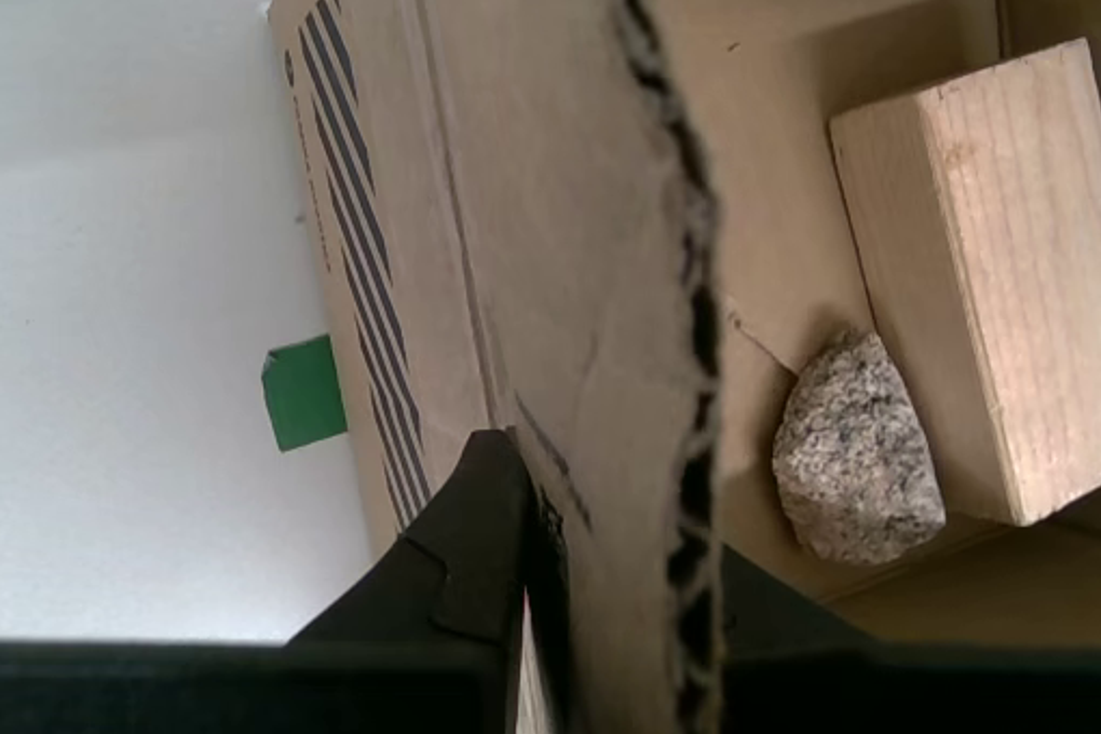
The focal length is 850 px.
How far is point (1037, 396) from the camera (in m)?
0.23
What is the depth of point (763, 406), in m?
0.25
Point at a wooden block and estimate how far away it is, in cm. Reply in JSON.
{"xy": [976, 178], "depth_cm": 21.9}
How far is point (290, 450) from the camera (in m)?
0.21
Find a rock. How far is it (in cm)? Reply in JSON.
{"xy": [851, 458], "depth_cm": 23.8}
